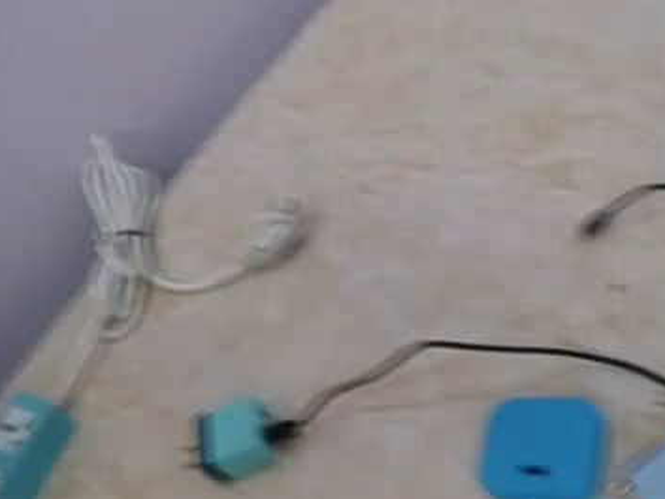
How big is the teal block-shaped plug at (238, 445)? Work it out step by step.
True size ≈ 4.8 cm
Endpoints: (238, 402), (238, 479)
Size in pixels = 479 − 402 = 77 px
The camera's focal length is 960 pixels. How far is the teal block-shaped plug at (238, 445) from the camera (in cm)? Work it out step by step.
Distance = focal length × true size ÷ size in pixels = 960 × 4.8 ÷ 77 = 59.8 cm
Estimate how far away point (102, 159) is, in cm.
78.8
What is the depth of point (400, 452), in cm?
54.7
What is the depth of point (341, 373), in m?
0.601
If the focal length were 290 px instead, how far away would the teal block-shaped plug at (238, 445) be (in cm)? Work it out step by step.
Distance = focal length × true size ÷ size in pixels = 290 × 4.8 ÷ 77 = 18.1 cm
